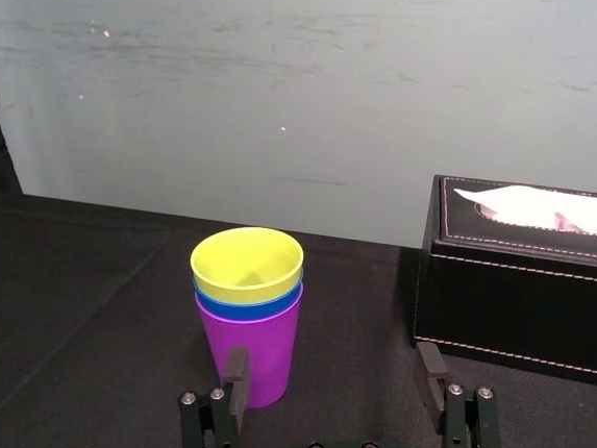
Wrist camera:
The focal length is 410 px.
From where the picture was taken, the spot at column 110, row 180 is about 33.5 in away.
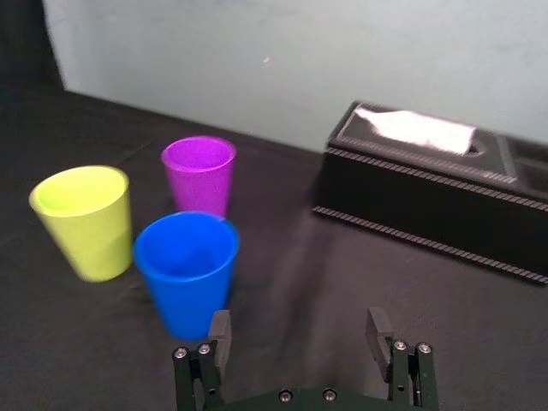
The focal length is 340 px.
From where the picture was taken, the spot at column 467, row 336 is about 10.9 in away.
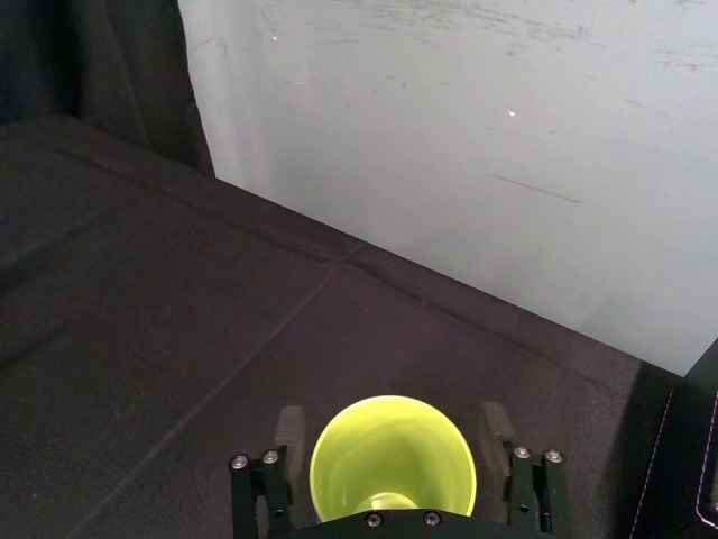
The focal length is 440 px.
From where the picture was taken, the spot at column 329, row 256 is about 16.5 in away.
